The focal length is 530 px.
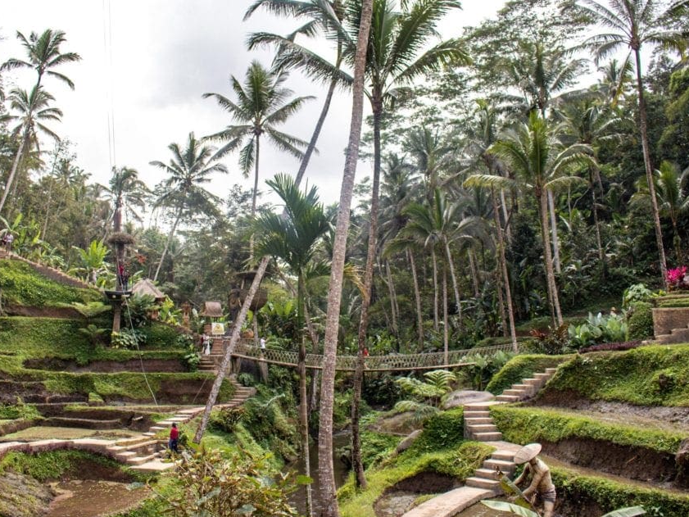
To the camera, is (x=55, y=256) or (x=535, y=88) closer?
(x=535, y=88)

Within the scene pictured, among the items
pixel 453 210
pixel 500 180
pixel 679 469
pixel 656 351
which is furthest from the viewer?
pixel 453 210

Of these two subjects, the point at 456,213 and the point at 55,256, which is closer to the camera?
the point at 456,213

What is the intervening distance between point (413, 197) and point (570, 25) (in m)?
12.2

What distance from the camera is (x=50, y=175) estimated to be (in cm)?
3576

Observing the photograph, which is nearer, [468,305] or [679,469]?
[679,469]

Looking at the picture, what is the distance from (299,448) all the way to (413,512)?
12673 mm

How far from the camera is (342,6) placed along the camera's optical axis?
466 inches

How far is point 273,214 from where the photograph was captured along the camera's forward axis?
1112cm

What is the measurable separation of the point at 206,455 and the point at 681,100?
23492 millimetres

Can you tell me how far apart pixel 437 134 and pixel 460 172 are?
21.5 feet

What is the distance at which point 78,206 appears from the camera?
38.5m

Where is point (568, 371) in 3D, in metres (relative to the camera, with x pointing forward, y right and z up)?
(12.22, 5.06, -2.55)

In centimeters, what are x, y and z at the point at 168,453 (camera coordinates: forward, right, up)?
(736, -244, -269)

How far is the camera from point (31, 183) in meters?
35.0

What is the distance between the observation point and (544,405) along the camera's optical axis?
12.5 m

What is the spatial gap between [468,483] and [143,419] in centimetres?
972

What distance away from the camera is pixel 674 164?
23.4 metres

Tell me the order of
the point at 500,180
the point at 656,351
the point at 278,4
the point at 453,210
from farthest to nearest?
the point at 453,210
the point at 500,180
the point at 278,4
the point at 656,351

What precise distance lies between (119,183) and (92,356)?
22247mm

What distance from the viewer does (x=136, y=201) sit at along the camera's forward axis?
41298 mm

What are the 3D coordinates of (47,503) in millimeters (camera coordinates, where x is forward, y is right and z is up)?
(9347, -5234, -4319)

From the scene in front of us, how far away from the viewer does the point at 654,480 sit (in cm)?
765
